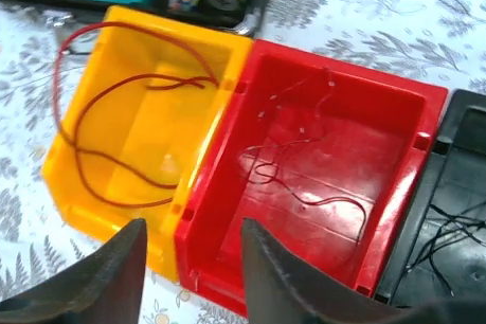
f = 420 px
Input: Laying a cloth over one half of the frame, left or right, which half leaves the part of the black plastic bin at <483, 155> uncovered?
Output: left
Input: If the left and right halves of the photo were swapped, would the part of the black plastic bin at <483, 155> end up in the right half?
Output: no
